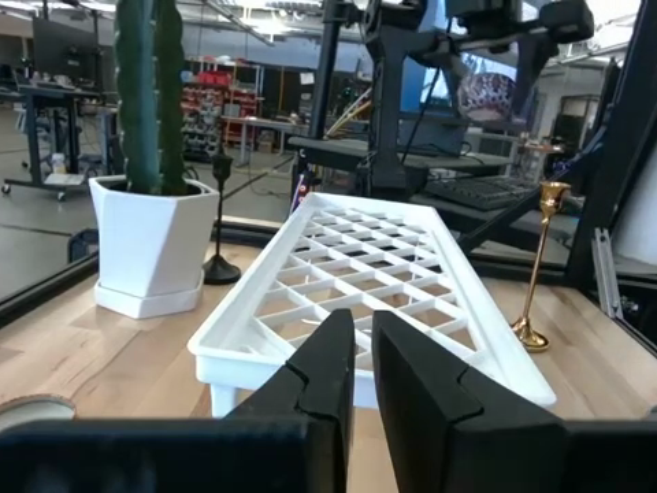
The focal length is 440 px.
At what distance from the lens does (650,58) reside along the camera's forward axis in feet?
2.012

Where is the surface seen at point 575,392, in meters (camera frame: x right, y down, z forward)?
(0.249, 0.147, 0.445)

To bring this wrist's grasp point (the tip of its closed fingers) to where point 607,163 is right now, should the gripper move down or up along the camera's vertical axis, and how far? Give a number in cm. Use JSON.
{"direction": "up", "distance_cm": 14.6}

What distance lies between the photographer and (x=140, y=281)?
0.481 metres

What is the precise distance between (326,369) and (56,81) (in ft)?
13.244

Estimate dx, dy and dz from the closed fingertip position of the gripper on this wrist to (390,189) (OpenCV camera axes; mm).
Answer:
(91, -111, 606)

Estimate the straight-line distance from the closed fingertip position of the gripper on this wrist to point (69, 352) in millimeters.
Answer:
396

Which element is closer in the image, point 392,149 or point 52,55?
point 392,149

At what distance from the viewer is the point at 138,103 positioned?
0.440m

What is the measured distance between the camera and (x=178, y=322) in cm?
48.3

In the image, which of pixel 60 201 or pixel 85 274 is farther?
pixel 60 201

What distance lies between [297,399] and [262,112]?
15.399 ft

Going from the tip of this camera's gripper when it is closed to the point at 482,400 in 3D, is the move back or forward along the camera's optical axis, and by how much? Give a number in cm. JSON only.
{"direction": "back", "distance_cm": 4.7}

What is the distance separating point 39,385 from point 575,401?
1.593 ft

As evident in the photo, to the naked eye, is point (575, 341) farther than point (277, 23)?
No

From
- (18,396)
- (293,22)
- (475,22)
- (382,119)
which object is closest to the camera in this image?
(18,396)

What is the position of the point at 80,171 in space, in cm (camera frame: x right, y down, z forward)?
(-203.6, -61.2, 359.8)

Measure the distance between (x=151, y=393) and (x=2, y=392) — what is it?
0.380 feet

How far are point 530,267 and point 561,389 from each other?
0.371 m

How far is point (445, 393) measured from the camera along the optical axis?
0.065 meters

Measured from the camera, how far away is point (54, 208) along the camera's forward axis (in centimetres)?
318.3

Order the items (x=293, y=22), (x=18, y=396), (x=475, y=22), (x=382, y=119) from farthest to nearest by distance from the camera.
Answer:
1. (x=293, y=22)
2. (x=382, y=119)
3. (x=475, y=22)
4. (x=18, y=396)

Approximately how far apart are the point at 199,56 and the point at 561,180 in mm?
4505

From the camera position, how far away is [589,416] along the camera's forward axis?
40.9cm

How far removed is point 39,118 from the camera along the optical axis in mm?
3481

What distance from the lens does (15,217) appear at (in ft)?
9.612

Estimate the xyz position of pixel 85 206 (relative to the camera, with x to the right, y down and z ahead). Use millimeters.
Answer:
(-1848, -308, 3340)
